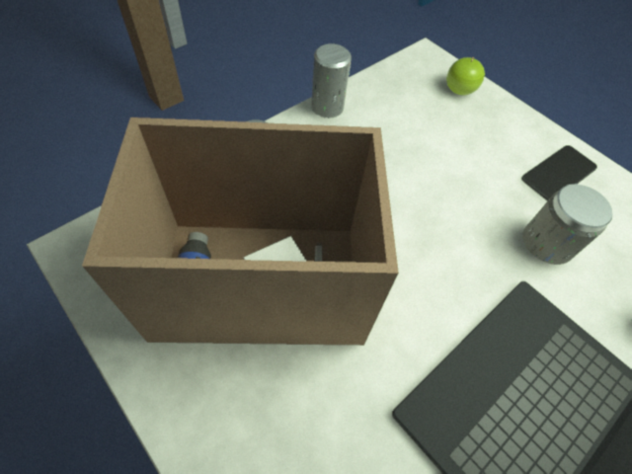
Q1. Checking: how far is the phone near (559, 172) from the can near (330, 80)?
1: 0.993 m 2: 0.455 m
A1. 2

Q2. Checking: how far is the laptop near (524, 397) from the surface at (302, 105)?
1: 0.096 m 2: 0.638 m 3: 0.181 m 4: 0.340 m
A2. 2

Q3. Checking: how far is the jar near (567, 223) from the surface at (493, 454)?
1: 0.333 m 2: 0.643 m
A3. 1

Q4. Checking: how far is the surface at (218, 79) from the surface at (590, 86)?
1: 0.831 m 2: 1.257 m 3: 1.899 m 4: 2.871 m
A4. 3

